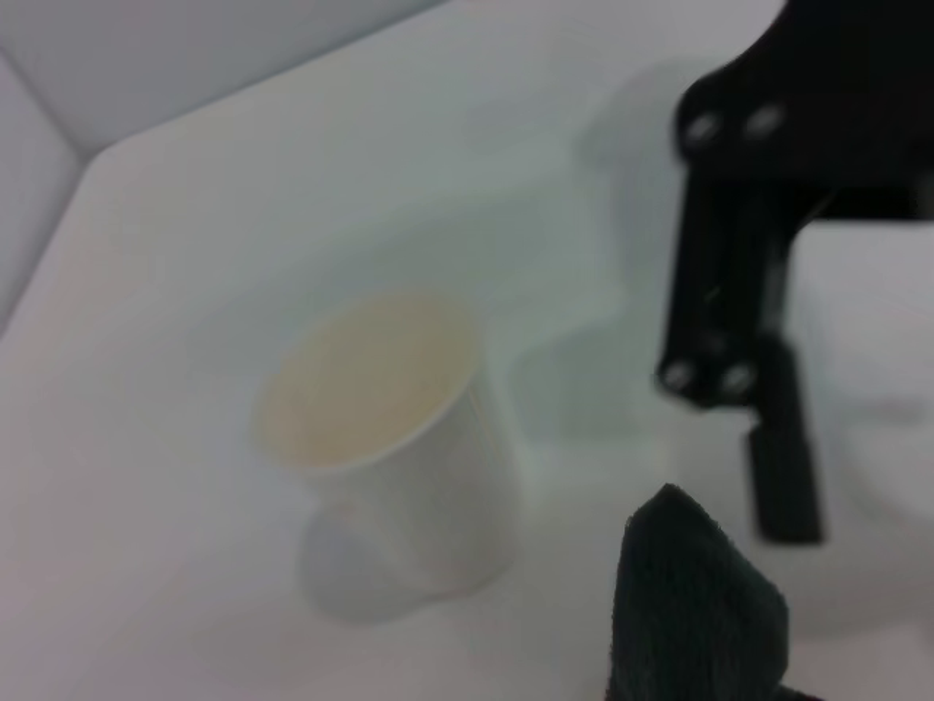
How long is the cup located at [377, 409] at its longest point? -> It comes to about 9.2 cm.
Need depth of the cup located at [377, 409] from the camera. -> Around 28.7 cm.
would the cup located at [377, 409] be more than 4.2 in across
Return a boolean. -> False
